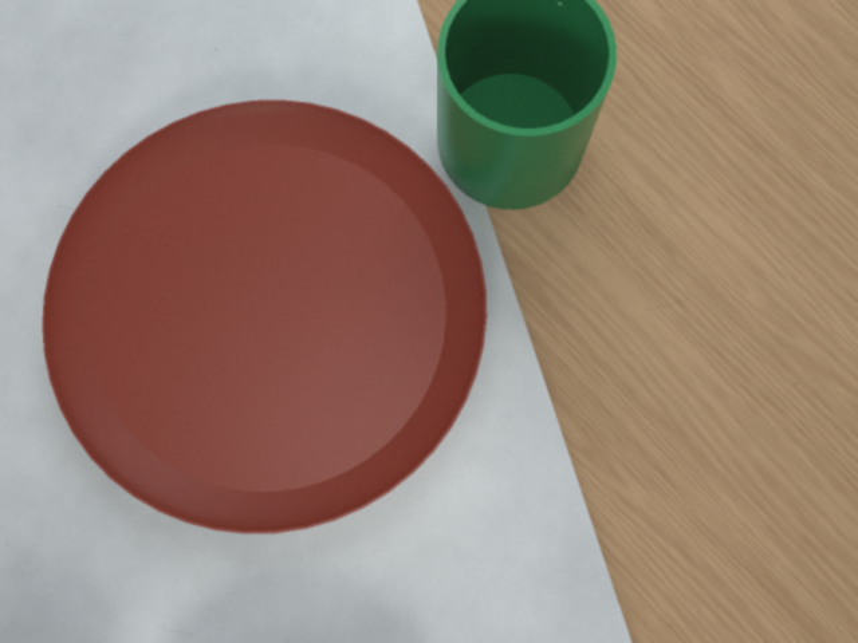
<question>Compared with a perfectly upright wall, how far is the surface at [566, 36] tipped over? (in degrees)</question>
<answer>0°</answer>
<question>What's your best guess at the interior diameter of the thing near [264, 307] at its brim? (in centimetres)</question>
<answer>20 cm</answer>
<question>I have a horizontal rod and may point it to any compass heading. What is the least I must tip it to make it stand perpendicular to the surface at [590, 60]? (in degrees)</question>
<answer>0°</answer>
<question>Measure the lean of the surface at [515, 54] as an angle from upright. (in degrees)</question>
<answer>0°</answer>
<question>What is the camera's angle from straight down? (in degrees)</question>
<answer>12°</answer>
